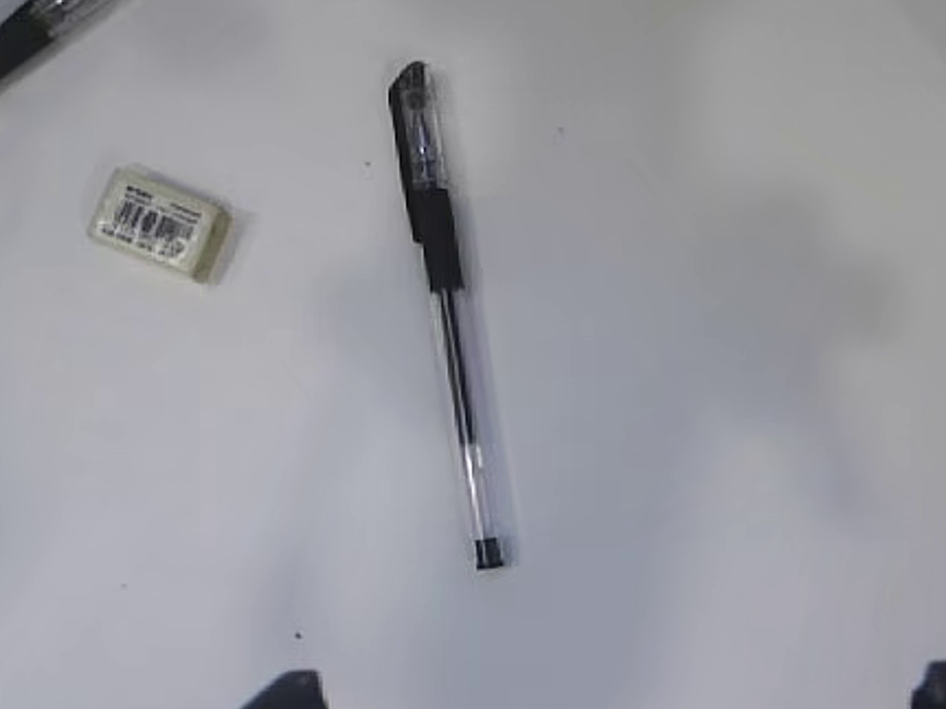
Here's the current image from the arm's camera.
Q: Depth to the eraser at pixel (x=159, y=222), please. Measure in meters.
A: Seen from the camera, the eraser at pixel (x=159, y=222) lies at a depth of 0.313 metres.
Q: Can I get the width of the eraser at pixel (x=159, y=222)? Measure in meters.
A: A grasp on the eraser at pixel (x=159, y=222) requires a jaw opening of about 0.024 metres.
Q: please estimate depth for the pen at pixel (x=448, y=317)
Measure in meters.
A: Along the camera's viewing axis, the pen at pixel (x=448, y=317) is 0.319 metres out.
